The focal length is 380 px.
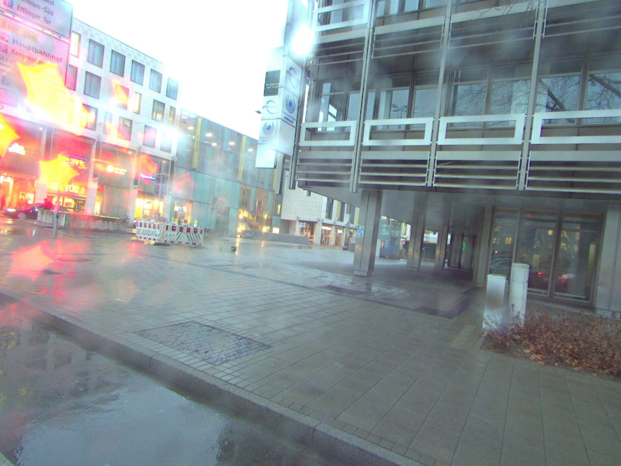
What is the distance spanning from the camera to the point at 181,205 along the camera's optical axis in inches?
863

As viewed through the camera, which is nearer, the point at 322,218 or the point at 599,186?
the point at 599,186

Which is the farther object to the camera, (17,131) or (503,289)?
(17,131)

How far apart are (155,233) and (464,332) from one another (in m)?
16.6

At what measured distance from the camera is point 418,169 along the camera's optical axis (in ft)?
42.3

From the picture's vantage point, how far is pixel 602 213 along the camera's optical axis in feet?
42.1

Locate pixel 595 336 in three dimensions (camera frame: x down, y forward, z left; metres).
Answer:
(1.49, 5.63, -4.28)

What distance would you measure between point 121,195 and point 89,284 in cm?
4914

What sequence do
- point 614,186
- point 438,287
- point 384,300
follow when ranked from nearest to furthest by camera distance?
point 384,300, point 614,186, point 438,287

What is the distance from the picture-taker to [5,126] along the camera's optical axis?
40890 millimetres

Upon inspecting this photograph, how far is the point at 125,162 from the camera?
2046 inches

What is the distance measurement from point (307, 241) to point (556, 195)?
5774cm

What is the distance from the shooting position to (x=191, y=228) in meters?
20.2

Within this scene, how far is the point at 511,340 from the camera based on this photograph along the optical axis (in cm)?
601

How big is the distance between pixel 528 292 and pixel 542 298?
24.2 ft

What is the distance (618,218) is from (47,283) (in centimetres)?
1387

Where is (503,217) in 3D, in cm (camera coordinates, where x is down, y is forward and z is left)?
(-55, 1440, -735)

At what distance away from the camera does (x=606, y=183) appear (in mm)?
10321

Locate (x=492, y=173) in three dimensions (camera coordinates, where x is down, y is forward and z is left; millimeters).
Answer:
(-1757, 11774, -5633)

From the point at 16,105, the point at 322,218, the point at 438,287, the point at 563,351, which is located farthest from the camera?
the point at 322,218

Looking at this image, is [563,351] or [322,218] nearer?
[563,351]

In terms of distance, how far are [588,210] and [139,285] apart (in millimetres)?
14113

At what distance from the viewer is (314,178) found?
1376 centimetres
